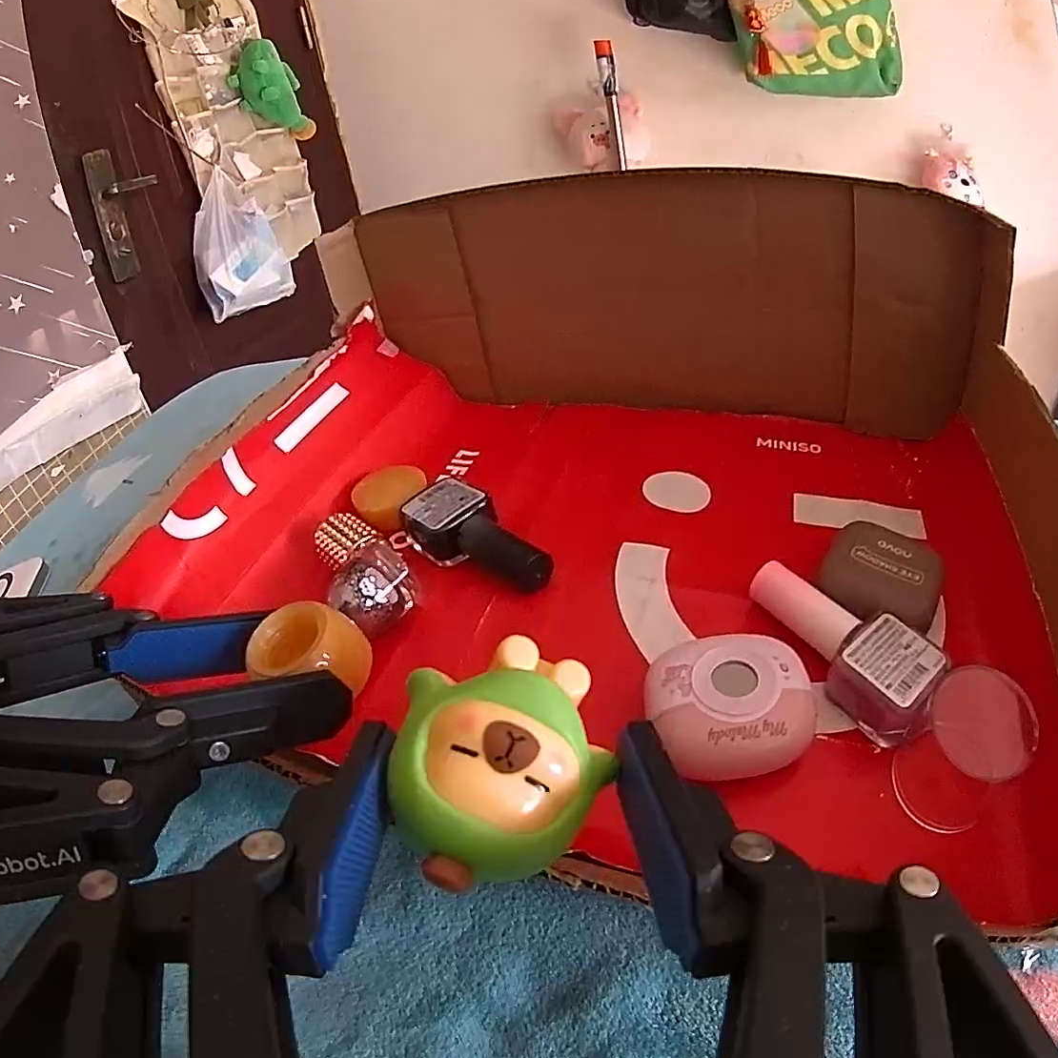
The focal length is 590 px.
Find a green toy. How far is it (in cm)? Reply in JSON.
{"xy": [495, 775], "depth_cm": 9.6}
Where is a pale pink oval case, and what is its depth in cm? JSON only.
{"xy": [728, 701], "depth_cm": 14.9}
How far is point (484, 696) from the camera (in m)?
0.106
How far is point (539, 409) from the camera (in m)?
0.337
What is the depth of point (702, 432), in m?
0.290
